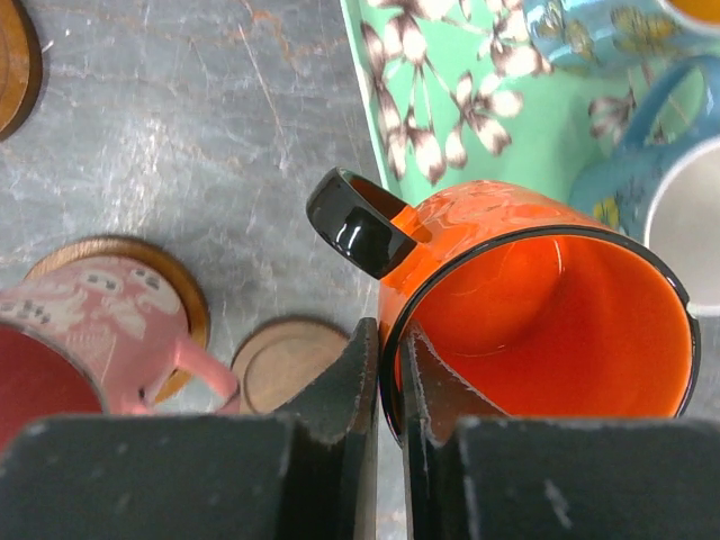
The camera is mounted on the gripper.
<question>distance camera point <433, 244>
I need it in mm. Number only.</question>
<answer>127</answer>
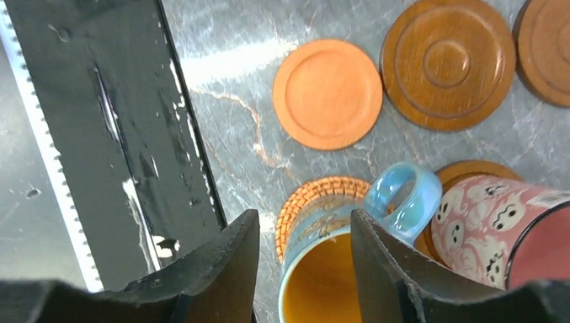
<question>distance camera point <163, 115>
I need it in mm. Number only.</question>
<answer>311</answer>
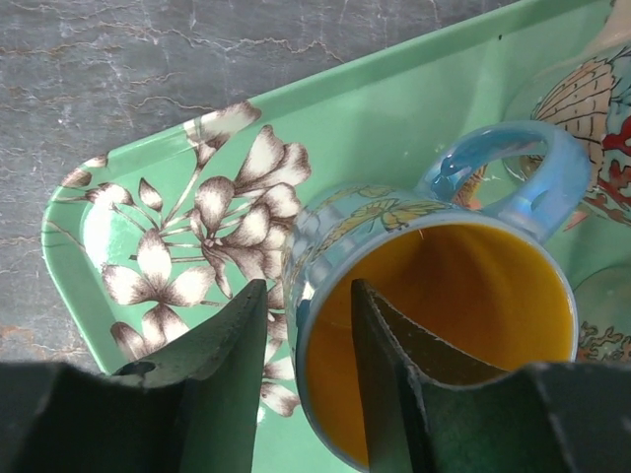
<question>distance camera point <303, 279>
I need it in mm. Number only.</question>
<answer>138</answer>
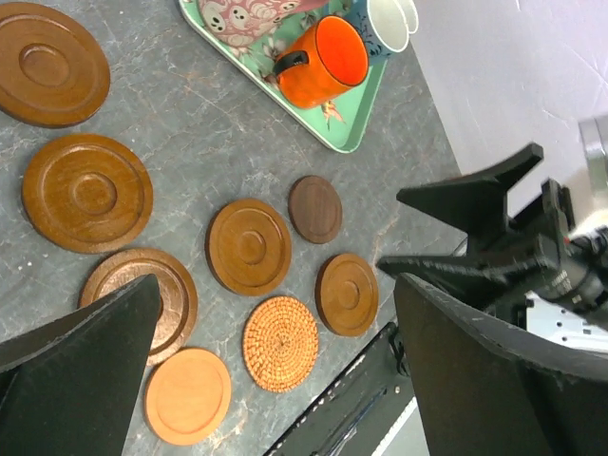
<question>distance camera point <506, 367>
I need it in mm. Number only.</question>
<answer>77</answer>
